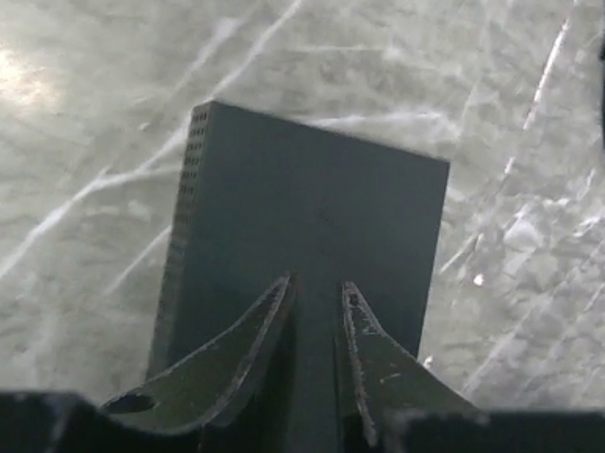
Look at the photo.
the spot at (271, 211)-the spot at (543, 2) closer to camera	The spot at (271, 211).
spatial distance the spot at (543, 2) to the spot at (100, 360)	0.255 m.
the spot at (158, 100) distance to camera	0.218 m.
